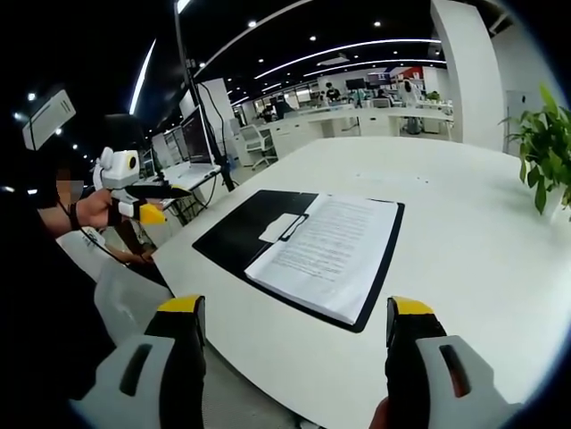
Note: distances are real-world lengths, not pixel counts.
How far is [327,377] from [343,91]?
639.2cm

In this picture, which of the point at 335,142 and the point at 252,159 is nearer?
the point at 335,142

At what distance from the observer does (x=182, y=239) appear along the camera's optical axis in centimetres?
53.9

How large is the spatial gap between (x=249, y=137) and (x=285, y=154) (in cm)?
90.3

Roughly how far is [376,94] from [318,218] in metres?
4.807

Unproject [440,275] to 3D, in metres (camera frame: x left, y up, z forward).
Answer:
(-0.233, -0.089, 0.221)

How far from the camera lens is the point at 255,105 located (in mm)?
4991

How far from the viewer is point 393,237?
12.61 inches

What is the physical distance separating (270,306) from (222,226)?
12.98 inches

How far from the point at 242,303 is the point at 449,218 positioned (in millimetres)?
450

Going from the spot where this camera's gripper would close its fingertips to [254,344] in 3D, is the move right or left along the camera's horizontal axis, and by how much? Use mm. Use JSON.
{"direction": "left", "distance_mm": 58}

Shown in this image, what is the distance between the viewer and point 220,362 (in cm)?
20.2

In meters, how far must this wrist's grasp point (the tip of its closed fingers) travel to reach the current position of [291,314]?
0.153

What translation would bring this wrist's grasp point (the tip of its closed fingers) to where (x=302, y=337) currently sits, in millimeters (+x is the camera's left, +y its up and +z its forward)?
(-8, -98, 94)

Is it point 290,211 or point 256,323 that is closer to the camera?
point 256,323

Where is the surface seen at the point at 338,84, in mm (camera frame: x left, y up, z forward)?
(-1443, 4234, 4734)

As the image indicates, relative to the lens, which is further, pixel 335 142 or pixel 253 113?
pixel 253 113

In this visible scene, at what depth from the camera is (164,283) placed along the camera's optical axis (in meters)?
0.381

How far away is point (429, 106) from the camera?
299.2 cm

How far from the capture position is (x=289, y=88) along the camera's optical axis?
4998 millimetres

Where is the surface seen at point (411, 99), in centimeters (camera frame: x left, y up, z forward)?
(-259.0, 259.5, 289.1)

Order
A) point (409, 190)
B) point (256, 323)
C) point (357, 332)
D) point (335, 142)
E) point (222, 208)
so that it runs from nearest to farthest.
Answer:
point (357, 332)
point (256, 323)
point (409, 190)
point (222, 208)
point (335, 142)

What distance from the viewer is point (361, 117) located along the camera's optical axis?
206.3 cm

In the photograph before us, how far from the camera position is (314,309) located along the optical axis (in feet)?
0.820

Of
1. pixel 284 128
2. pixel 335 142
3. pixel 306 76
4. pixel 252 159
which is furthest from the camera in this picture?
pixel 306 76

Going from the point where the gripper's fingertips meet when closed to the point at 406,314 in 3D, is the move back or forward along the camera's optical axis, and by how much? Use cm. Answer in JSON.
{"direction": "back", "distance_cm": 4.9}

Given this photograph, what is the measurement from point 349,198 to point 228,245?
31.9 cm
